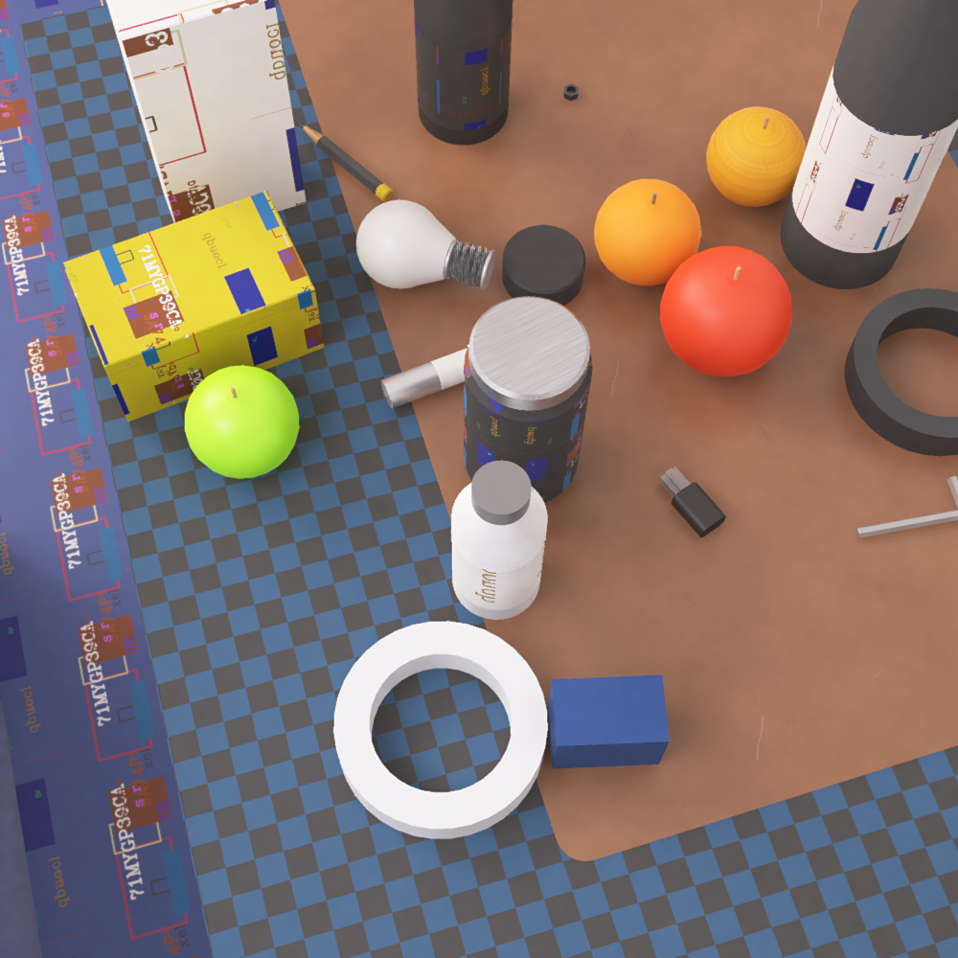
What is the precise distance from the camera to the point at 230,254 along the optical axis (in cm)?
86.2

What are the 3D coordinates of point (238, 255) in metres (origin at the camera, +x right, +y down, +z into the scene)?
(-0.141, -0.130, 0.861)

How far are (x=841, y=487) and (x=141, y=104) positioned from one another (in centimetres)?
45.9

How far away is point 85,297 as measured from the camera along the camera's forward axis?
848mm

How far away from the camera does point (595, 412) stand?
893 millimetres

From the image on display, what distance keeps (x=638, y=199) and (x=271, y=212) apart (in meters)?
0.220

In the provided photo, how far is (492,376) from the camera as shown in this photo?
2.470 feet

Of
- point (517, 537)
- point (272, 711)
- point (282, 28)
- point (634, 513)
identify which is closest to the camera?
point (517, 537)

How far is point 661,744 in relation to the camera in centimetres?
76.4

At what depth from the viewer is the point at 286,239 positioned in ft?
2.843

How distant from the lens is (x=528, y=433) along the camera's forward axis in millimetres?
776

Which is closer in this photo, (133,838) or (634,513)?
(634,513)

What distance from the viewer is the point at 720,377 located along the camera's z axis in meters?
0.904

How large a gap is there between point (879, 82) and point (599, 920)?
460 mm

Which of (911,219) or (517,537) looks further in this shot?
(911,219)

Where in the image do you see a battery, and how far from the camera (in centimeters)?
(424,379), 88.2 centimeters

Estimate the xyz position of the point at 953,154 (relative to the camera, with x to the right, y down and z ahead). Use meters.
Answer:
(0.315, -0.216, 0.982)

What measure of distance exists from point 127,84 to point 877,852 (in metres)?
0.682
